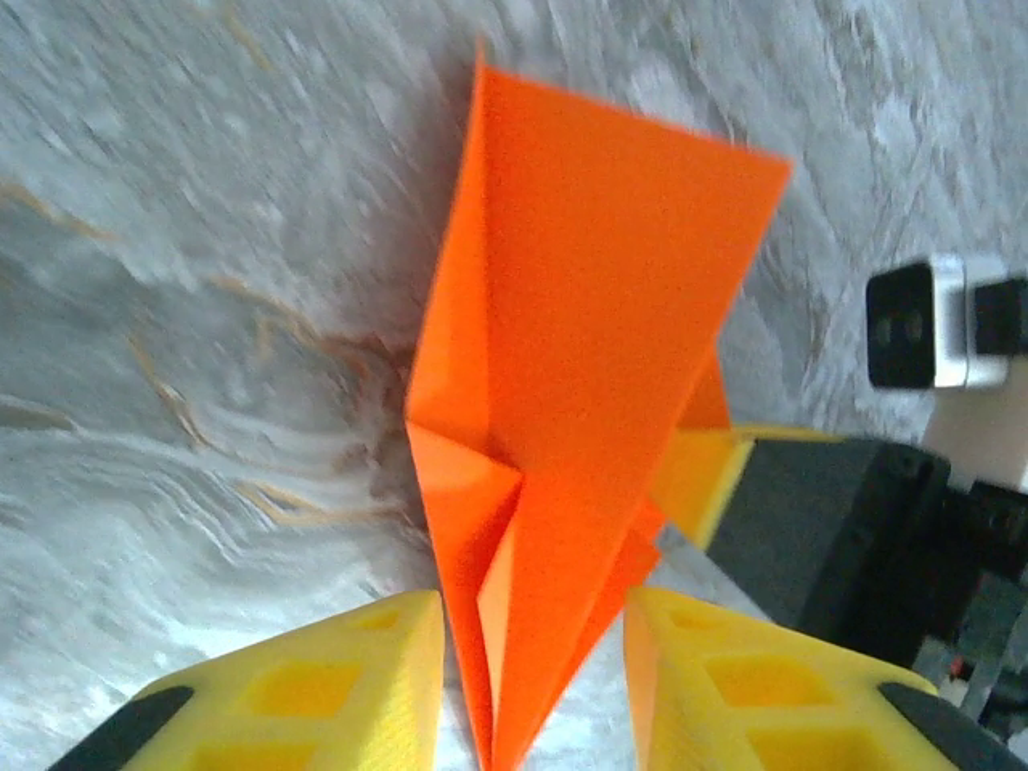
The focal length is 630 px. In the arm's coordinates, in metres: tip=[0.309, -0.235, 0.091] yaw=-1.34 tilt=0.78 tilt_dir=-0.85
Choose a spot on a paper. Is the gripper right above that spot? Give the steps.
Paper: pixel (604, 232)
Where the gripper would land: (323, 506)
Offset right in the image ≈ 0.054 m
Offset up in the image ≈ 0.064 m
Image right, in the arm's axes = (cos(yaw), sin(yaw)) = (cos(-1.34), sin(-1.34)) = (0.229, -0.973)
Image up, in the arm's axes = (-sin(yaw), cos(yaw)) = (0.973, 0.229)
Move = offset right * image right + offset up * image up = 0.054 * (0.229, -0.973) + 0.064 * (0.973, 0.229) = (0.075, -0.038) m
New position = tip + move = (0.309, -0.235) + (0.075, -0.038) = (0.384, -0.273) m
Length of the move = sqrt(0.075^2 + (-0.038)^2) = 0.084 m
Lined up (within 0.02 m)? 0.084 >= 0.02, so no
